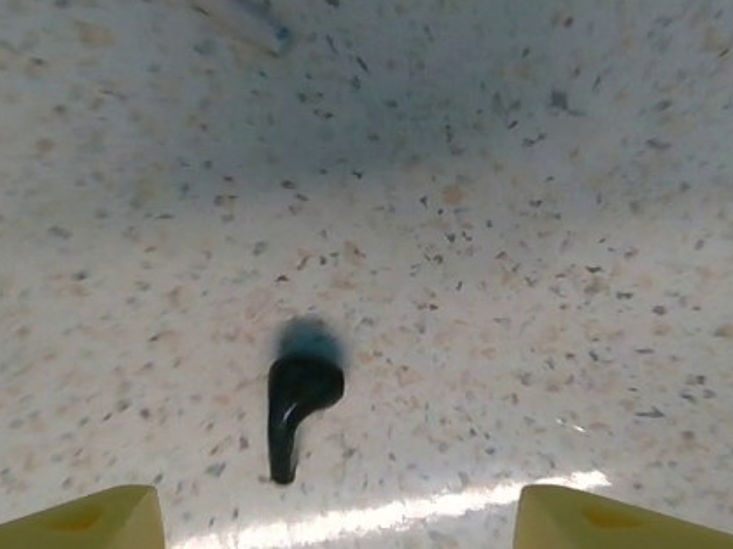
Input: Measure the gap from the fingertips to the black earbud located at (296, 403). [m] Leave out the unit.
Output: 0.051
